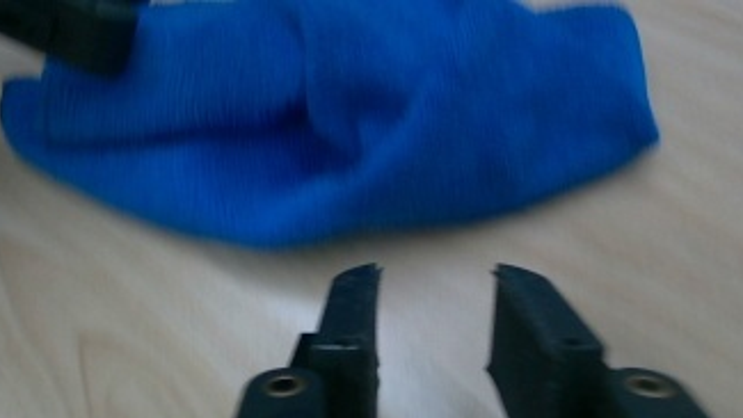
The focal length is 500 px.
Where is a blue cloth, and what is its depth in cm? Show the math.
Position in the image: (302, 119)
Edge pixels: (3, 124), (654, 124)
Apparent size = 654 − 3 = 651 px
Real size ≈ 24.9 cm
Distance from the camera = focal length × real size ÷ apparent size = 500 × 24.9 ÷ 651 = 19.1 cm
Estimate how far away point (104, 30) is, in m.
0.158
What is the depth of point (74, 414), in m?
0.137
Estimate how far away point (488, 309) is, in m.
0.149
